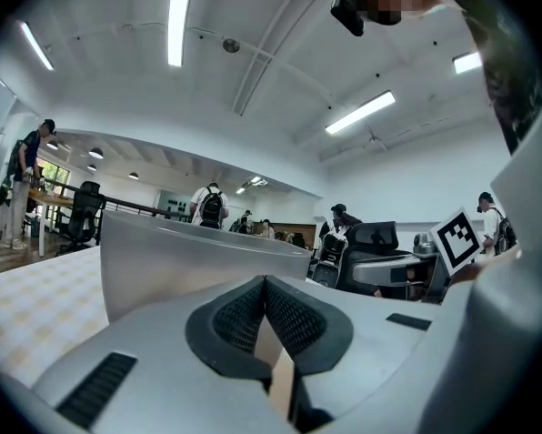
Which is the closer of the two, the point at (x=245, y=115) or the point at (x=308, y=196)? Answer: the point at (x=245, y=115)
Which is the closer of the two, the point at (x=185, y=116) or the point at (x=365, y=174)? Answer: the point at (x=185, y=116)
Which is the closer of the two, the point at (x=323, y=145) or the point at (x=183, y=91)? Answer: the point at (x=183, y=91)
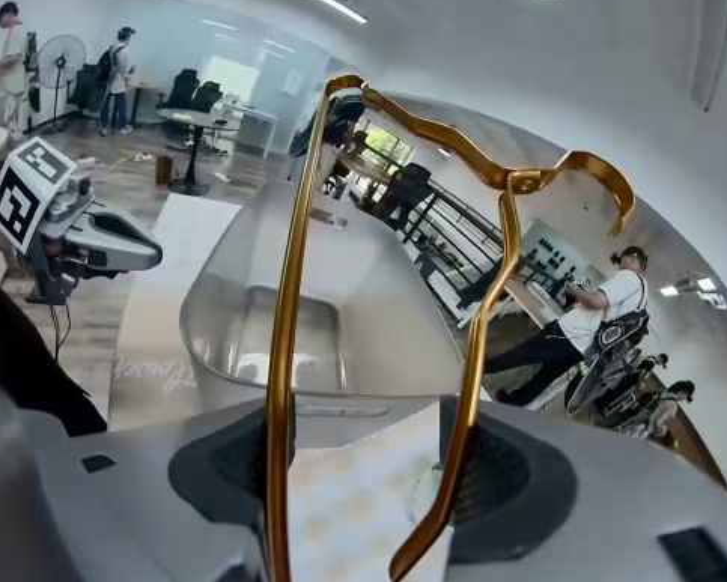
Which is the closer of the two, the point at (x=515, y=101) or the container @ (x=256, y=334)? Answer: the container @ (x=256, y=334)
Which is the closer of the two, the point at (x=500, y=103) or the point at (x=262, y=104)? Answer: the point at (x=500, y=103)
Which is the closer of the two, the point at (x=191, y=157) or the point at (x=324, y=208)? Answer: the point at (x=324, y=208)
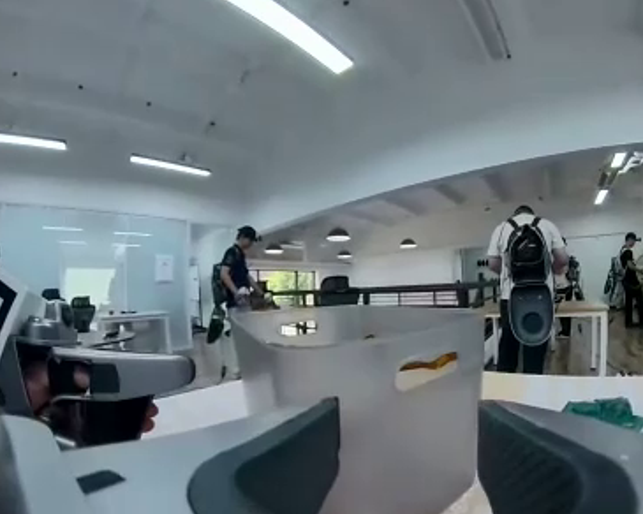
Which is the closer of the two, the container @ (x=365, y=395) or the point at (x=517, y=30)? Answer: the container @ (x=365, y=395)
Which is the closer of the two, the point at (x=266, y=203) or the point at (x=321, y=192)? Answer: the point at (x=321, y=192)
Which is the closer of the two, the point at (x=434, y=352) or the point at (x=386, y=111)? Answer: the point at (x=434, y=352)
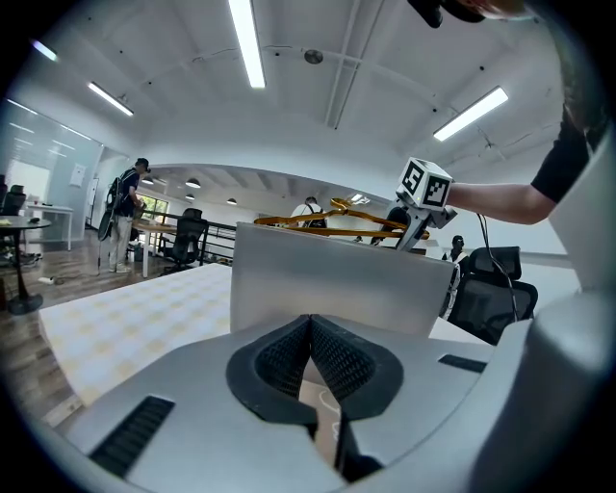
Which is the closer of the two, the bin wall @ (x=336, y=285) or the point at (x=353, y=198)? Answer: the bin wall @ (x=336, y=285)
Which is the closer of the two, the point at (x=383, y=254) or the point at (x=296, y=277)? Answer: the point at (x=383, y=254)
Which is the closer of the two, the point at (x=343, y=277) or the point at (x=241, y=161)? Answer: the point at (x=343, y=277)
